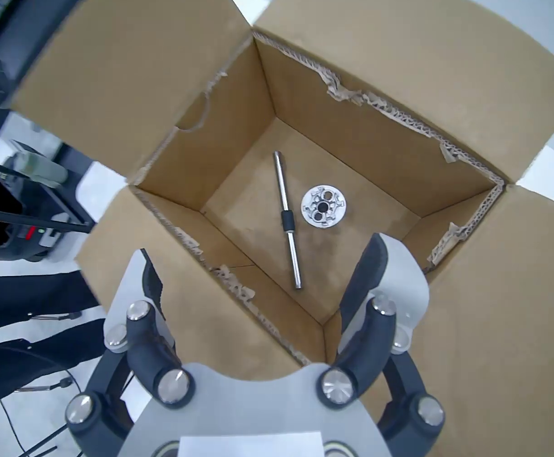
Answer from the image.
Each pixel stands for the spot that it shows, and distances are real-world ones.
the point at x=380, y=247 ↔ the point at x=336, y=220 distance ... 26 centimetres
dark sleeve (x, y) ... x=288, y=220
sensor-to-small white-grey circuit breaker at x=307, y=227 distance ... not in the image
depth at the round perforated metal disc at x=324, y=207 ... 35 centimetres
